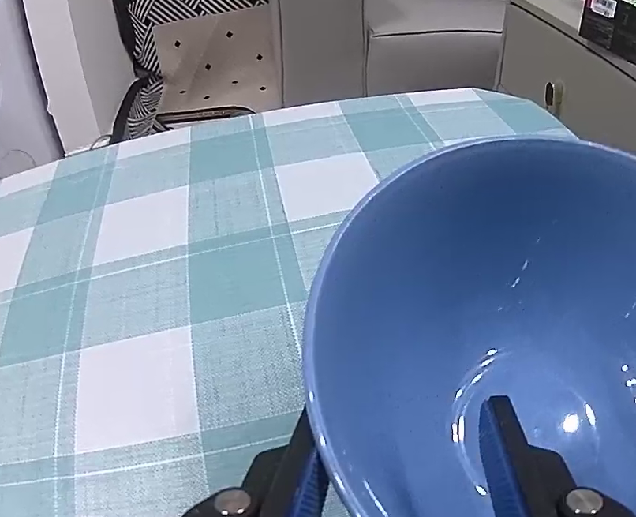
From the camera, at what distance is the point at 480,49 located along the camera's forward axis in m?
0.962

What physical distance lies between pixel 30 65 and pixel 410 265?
1.323 m

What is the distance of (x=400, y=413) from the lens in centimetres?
14.9

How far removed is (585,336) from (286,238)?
211 millimetres

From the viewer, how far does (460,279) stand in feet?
0.566

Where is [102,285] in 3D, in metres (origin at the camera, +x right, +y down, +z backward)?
(-0.153, 0.017, -0.319)

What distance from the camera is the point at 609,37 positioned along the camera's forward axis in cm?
48.5

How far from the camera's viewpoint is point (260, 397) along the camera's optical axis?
0.805 feet

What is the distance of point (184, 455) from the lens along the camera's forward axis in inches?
8.82

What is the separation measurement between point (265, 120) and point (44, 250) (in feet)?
0.792

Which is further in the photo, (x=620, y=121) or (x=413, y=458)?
(x=620, y=121)

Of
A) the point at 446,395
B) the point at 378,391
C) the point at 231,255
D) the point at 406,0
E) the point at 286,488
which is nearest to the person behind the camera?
the point at 286,488

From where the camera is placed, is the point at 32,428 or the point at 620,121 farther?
the point at 620,121

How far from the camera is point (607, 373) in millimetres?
168

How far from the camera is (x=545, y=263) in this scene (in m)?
0.178

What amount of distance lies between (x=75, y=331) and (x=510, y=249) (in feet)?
0.874

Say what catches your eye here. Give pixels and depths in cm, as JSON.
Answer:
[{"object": "blue bowl", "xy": [540, 312], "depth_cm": 18.2}, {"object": "table", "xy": [98, 273], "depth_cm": 32.7}]

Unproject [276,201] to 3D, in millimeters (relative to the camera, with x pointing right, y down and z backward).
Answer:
(-32, -43, -367)
